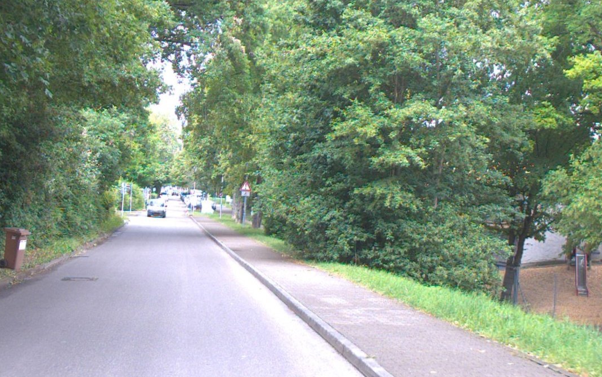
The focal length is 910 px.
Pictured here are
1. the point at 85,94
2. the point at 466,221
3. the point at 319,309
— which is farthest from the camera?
the point at 466,221

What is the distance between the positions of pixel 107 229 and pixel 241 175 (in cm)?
1116

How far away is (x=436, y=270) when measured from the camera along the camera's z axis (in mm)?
27521

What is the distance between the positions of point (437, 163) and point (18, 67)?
14992mm

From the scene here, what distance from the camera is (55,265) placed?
959 inches

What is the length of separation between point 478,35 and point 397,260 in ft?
22.2

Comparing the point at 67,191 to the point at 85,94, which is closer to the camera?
the point at 85,94

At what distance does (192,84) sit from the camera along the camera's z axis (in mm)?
47015

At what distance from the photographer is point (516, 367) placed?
9.24 metres

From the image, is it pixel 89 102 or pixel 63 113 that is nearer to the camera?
pixel 89 102

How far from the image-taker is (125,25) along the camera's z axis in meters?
16.3

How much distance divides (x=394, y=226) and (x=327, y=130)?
3631mm

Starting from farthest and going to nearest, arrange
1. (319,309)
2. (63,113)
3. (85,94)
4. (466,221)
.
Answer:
(466,221) > (63,113) > (85,94) > (319,309)

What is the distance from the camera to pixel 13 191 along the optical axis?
21.4m

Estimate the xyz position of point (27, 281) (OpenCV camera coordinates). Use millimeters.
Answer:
(-5950, 1920, 19389)

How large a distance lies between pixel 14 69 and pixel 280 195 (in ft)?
54.6

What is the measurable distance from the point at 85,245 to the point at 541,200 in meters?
17.3

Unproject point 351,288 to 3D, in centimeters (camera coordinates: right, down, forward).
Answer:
(105, 195, 1870)

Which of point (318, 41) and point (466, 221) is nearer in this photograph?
point (318, 41)

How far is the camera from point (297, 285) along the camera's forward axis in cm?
1920

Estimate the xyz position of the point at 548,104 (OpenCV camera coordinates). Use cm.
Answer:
(879, -284, 3315)

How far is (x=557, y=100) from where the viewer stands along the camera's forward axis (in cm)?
3631

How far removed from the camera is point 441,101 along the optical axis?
1054 inches
